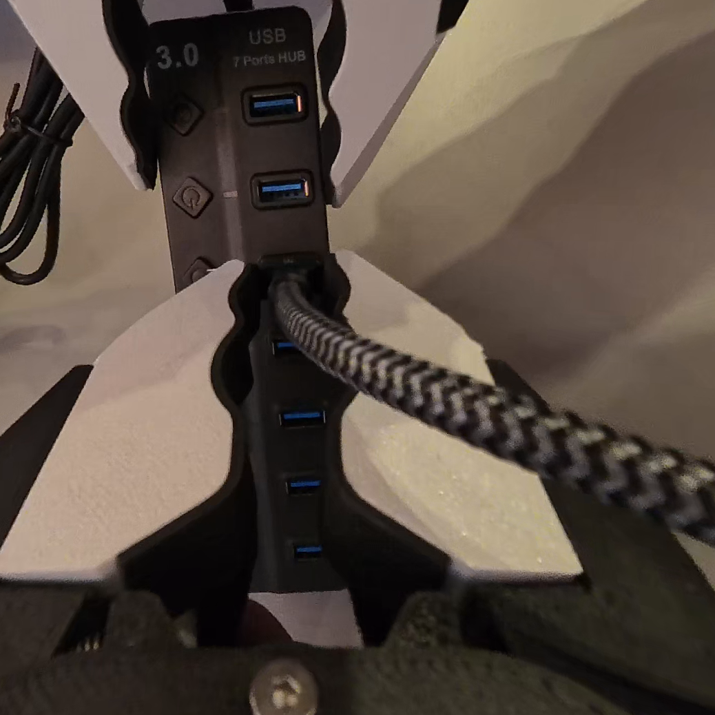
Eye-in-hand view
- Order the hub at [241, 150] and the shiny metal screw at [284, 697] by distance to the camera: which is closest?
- The shiny metal screw, it seems.
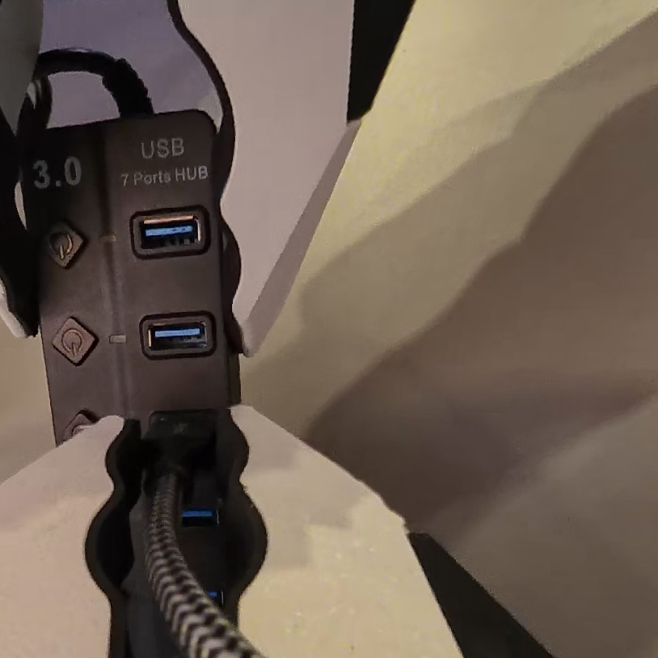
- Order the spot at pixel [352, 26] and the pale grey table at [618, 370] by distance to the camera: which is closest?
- The spot at pixel [352, 26], it seems.
